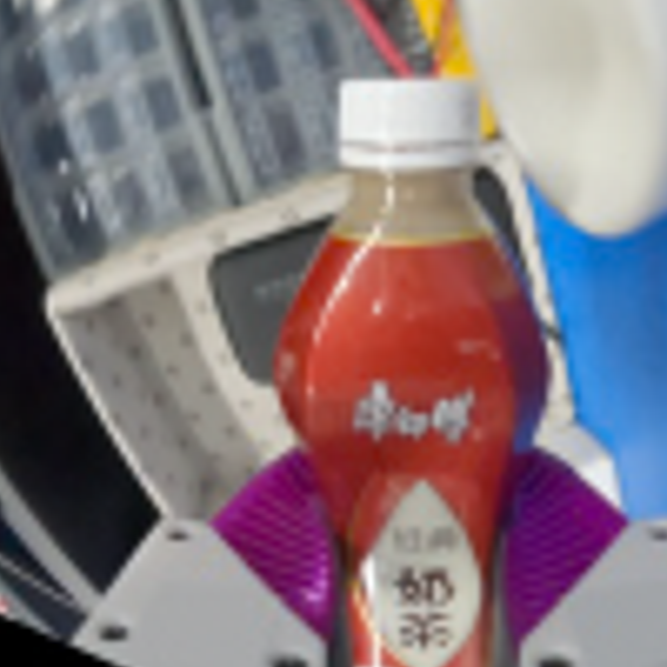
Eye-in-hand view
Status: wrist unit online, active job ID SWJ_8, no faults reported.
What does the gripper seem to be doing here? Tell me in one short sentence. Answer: It seems to be gripping a bottled drink between its two purple fingers.
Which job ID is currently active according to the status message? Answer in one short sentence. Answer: The active job ID is SWJ_8.
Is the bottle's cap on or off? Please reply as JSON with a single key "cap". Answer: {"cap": "on"}
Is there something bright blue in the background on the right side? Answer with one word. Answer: Yes
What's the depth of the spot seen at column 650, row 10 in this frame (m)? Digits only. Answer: 0.072
